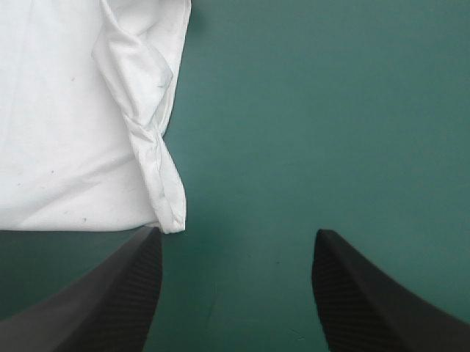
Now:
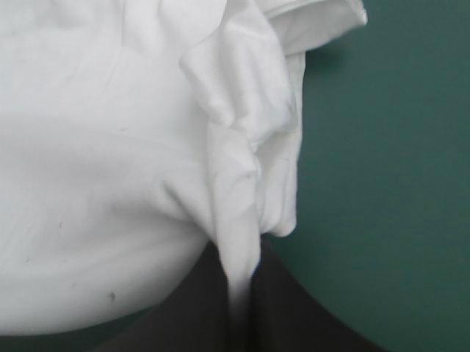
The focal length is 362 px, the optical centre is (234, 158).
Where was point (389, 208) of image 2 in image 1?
[257, 164]
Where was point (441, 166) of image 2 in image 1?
[294, 134]
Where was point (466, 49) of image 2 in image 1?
[315, 50]
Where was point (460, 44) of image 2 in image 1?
[311, 46]
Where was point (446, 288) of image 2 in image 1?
[295, 224]
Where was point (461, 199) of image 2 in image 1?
[307, 158]
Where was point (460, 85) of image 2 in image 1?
[310, 76]
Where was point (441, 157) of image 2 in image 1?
[295, 127]
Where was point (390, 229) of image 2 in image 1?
[257, 180]
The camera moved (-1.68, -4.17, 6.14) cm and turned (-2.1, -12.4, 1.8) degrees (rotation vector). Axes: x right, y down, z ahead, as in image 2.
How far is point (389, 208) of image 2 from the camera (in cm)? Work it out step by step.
In image 1: (257, 164)
Lens distortion: small
Corrected for the turn = (257, 164) rotated by (2.1, 12.4, -1.8) degrees = (338, 149)
Disparity in y = 149 − 208 = -59 px
Pixels from centre = 149 − 158 = -9 px
Depth = (focal length × move down − pixels from centre × move ahead) ÷ disparity = (362 × (-4.17) − (-9) × 6.14) ÷ (-59) = (-1509.54 − (-55.26)) ÷ (-59) = -1454.28 ÷ (-59) = 24.6 cm
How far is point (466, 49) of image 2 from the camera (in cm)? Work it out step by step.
In image 1: (315, 50)
Lens distortion: small
Corrected for the turn = (315, 50) rotated by (2.1, 12.4, -1.8) degrees = (400, 22)
Disparity in x = 400 − 466 = -66 px
Pixels from centre = 400 − 234 = 166 px
Depth = (focal length × move right − pixels from centre × move ahead) ÷ disparity = (362 × (-1.68) − 166 × 6.14) ÷ (-66) = (-608.16 − 1019.24) ÷ (-66) = -1627.4 ÷ (-66) = 24.7 cm
